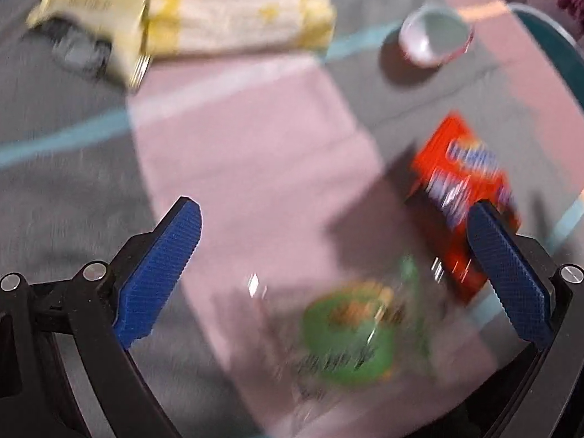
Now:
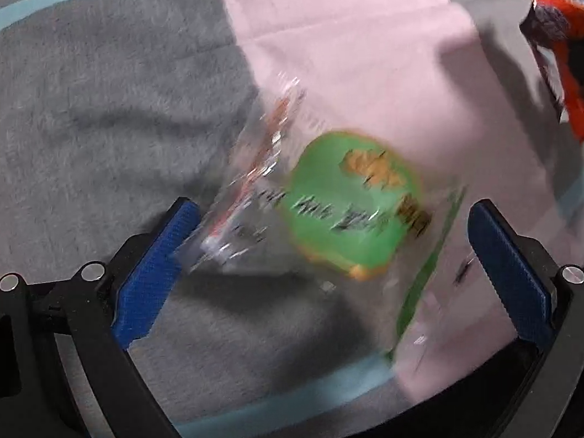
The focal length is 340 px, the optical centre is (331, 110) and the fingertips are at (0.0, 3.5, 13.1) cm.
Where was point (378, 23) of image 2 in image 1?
[274, 170]
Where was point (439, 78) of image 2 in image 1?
[327, 220]
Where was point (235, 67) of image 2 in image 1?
[148, 222]
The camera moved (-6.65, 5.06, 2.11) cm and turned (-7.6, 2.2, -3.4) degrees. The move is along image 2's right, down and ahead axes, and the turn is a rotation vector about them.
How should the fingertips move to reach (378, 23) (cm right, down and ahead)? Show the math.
Match in image 1: (274, 170)
Lens distortion: small
With the camera's turn undone = (274, 170) rotated by (7.6, -2.2, 3.4) degrees = (259, 121)
Disparity in x = 259 - 378 = -119 px
Pixels from centre = 259 - 331 = -72 px
Depth = (focal length * move right - pixels from centre * move ahead) / disparity = (340 * (-6.65) - (-72) * 2.11) / (-119) = (-2261 - (-151.92)) / (-119) = -2109.08 / (-119) = 17.7 cm
Right of the camera ≈ 2.5 cm
Down from the camera ≈ -4.7 cm
From the fingertips = (right, down, depth) - fingertips = (2.5, -4.7, 17.7) - (0.0, 3.5, 13.1) = (2.5, -8.2, 4.6) cm
If I closed now, would that point be between the fingertips? no
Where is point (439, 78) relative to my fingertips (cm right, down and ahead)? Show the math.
Match in image 1: (327, 220)
Lens distortion: small
With the camera's turn undone = (327, 220) rotated by (7.6, -2.2, 3.4) degrees = (309, 171)
Disparity in x = 309 - 439 = -130 px
Pixels from centre = 309 - 331 = -22 px
Depth = (focal length * move right - pixels from centre * move ahead) / disparity = (340 * (-6.65) - (-22) * 2.11) / (-130) = (-2261 - (-46.42)) / (-130) = -2214.58 / (-130) = 17.0 cm
Right of the camera ≈ 5.6 cm
Down from the camera ≈ -1.7 cm
From the fingertips = (right, down, depth) - fingertips = (5.6, -1.7, 17.0) - (0.0, 3.5, 13.1) = (5.6, -5.2, 3.9) cm
If I closed now, would that point be between the fingertips? no
